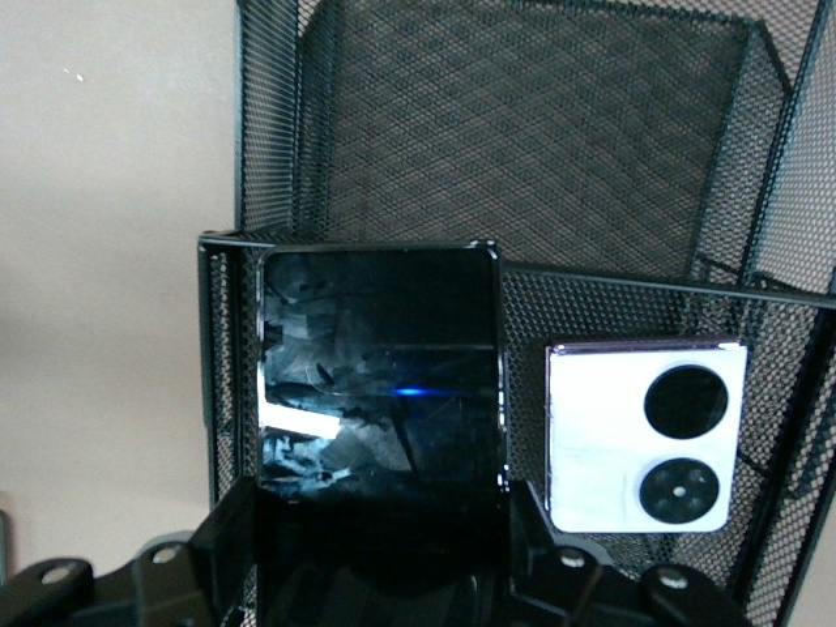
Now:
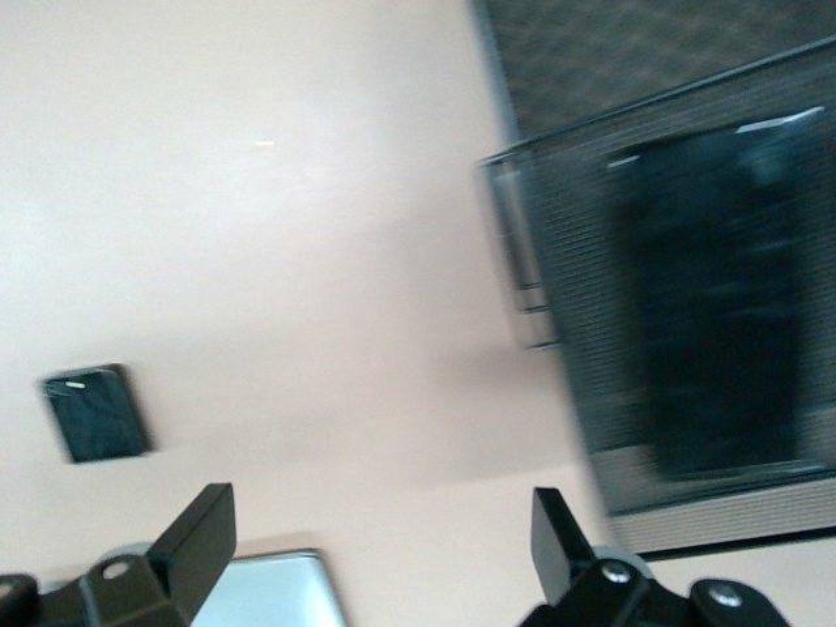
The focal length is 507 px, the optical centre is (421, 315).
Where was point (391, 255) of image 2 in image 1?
[176, 249]
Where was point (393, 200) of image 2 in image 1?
[197, 196]
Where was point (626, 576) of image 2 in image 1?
on the gripper
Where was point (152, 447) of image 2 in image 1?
out of view
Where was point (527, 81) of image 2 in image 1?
[364, 141]
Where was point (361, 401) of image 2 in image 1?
[99, 380]
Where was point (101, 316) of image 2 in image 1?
out of view
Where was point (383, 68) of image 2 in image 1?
[229, 60]
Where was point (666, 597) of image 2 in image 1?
on the gripper
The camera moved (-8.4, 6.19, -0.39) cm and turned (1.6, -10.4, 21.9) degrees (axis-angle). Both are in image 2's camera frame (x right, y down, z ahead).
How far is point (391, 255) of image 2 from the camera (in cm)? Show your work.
Match in image 1: (176, 249)
Lens distortion: small
Corrected for the turn = (176, 249) rotated by (-1.6, 10.4, -21.9) degrees = (276, 340)
Parallax in x = 276 - 391 = -115 px
Pixels from centre = 276 - 421 = -145 px
Depth = (focal length * move right - pixels from centre * move ahead) / parallax = (507 * (-8.4) - (-145) * (-0.39)) / (-115) = (-4258.8 - 56.55) / (-115) = -4315.35 / (-115) = 37.5 cm
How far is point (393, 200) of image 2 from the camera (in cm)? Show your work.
Match in image 1: (197, 196)
Lens distortion: small
Corrected for the turn = (197, 196) rotated by (-1.6, 10.4, -21.9) degrees = (276, 287)
Parallax in x = 276 - 393 = -117 px
Pixels from centre = 276 - 421 = -145 px
Depth = (focal length * move right - pixels from centre * move ahead) / parallax = (507 * (-8.4) - (-145) * (-0.39)) / (-117) = (-4258.8 - 56.55) / (-117) = -4315.35 / (-117) = 36.9 cm
